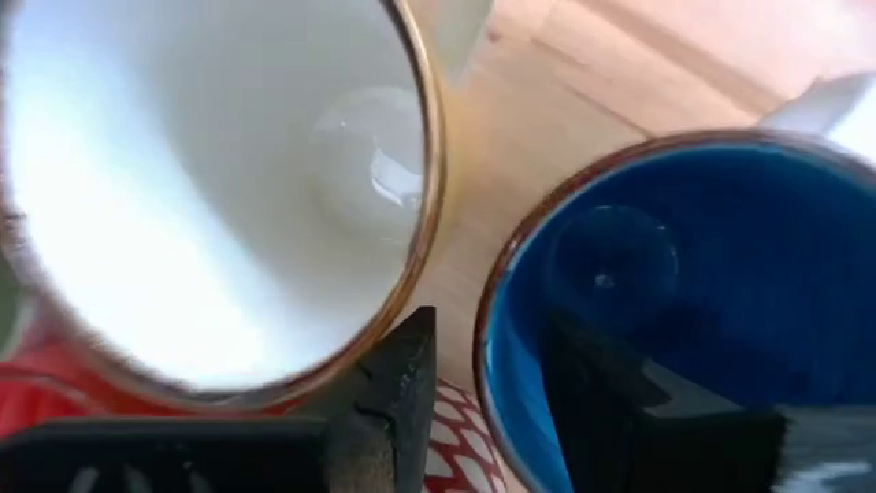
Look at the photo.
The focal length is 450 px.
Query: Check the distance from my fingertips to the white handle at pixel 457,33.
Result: 6.7 in.
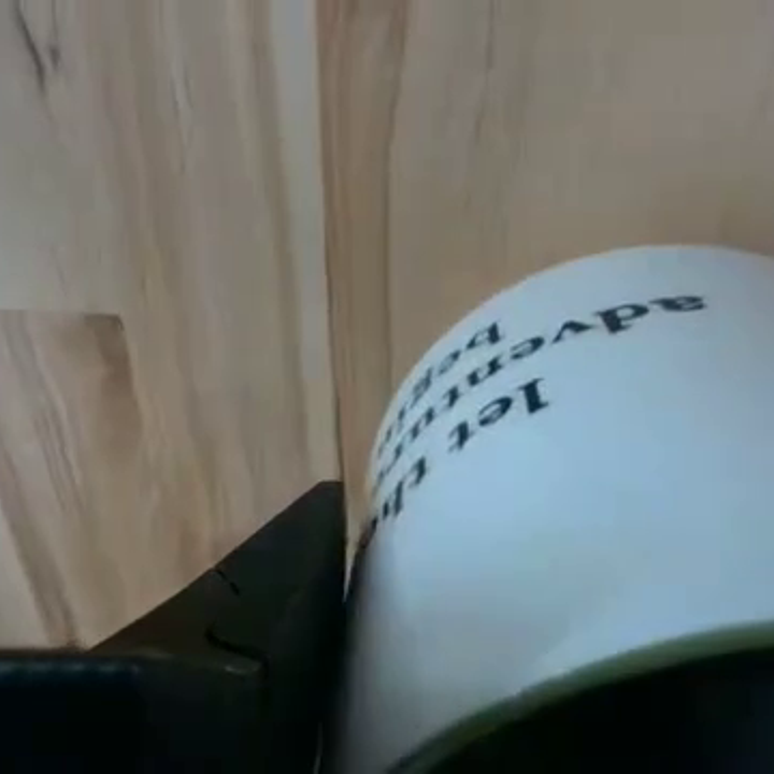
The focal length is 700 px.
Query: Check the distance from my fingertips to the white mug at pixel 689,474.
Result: 2.1 in.
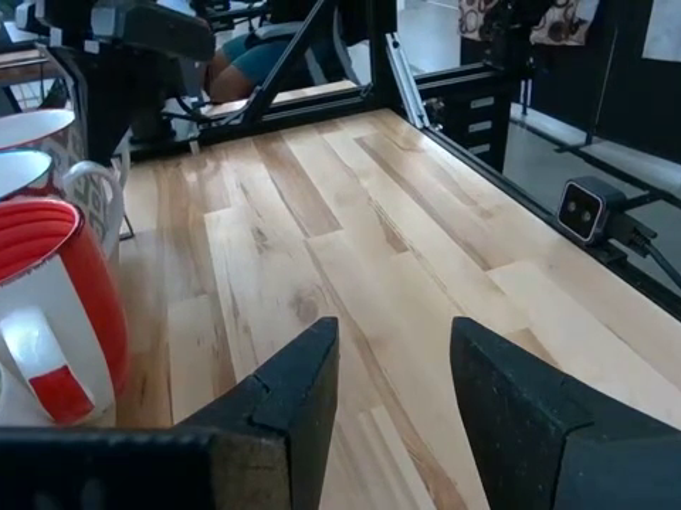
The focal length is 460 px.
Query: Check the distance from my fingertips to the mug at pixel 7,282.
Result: 6.7 in.
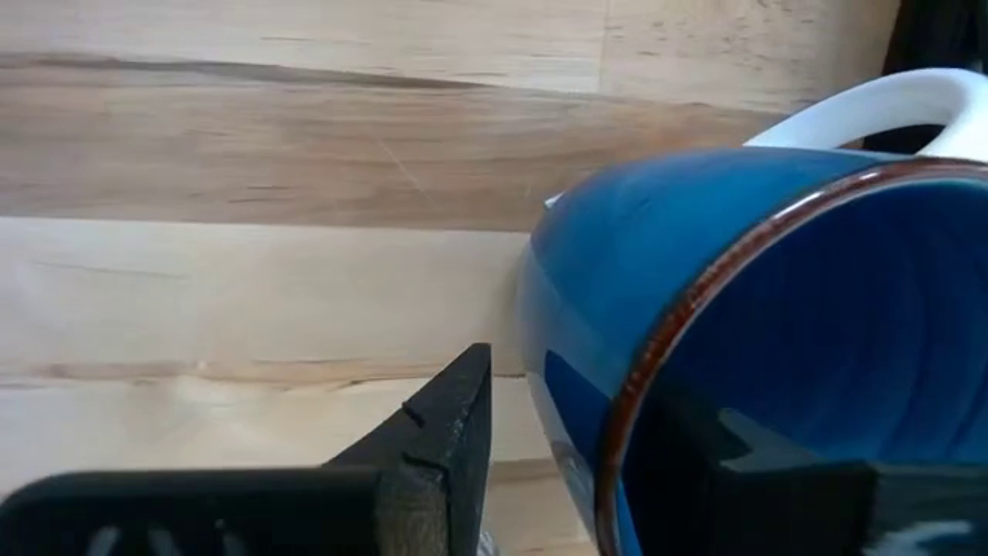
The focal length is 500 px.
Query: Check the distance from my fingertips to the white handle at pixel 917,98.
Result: 3.8 in.
